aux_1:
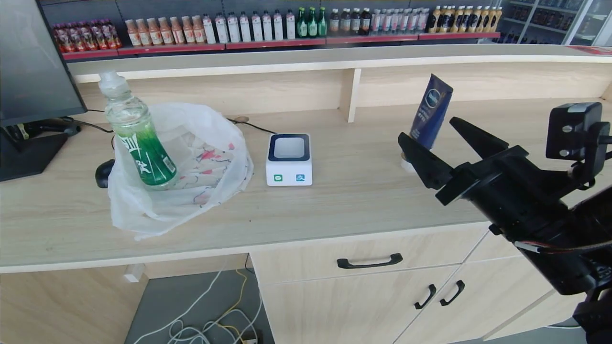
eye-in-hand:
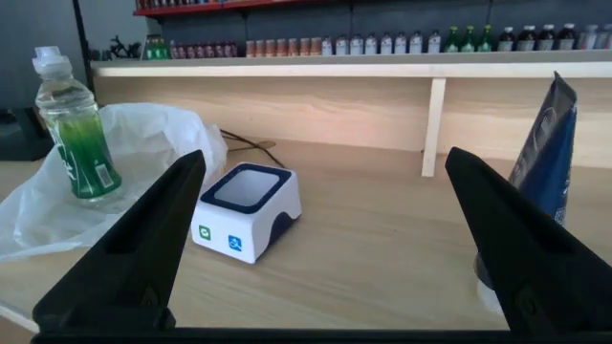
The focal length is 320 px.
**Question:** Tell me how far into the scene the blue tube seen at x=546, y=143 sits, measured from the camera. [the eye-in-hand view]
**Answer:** ~8.1 inches.

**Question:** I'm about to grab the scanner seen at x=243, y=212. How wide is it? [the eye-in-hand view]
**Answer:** ~5.5 inches.

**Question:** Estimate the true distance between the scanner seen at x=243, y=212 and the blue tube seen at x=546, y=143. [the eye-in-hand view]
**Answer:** ~11.0 inches.

